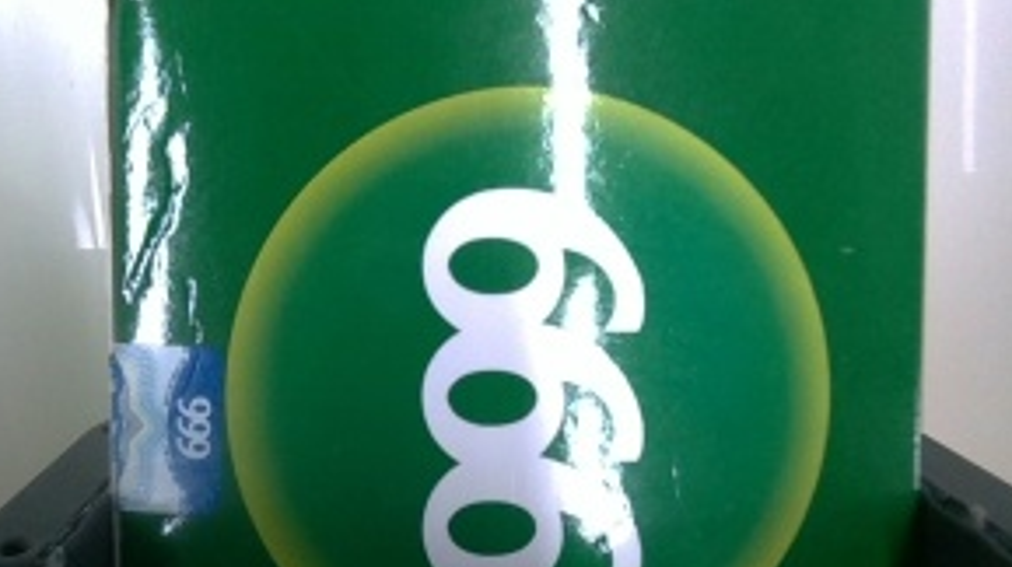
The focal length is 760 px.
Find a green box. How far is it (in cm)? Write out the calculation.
Pixel: (516, 376)
Edges: (117, 402), (915, 402)
Apparent size = 915 - 117 = 798 px
True size ≈ 7.8 cm
Depth = focal length · true size / apparent size = 760 · 7.8 / 798 = 7.4 cm
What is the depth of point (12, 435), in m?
0.177
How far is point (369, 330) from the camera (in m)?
0.073
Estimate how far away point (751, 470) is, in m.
0.074
